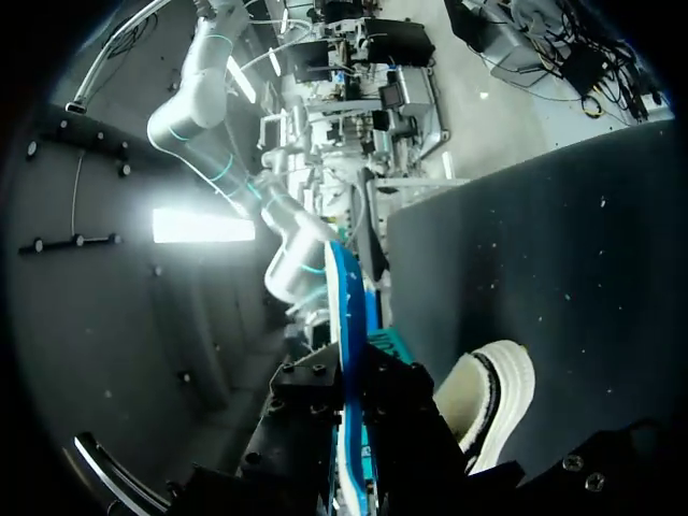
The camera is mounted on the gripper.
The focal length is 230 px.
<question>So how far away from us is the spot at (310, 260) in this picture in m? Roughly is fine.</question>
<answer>0.4</answer>
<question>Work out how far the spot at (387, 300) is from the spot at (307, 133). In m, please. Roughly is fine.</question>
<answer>1.5</answer>
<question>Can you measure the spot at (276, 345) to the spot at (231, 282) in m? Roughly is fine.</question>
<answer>1.9</answer>
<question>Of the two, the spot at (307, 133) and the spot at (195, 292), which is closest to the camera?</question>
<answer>spot at (307, 133)</answer>
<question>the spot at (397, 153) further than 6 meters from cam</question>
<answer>No.</answer>
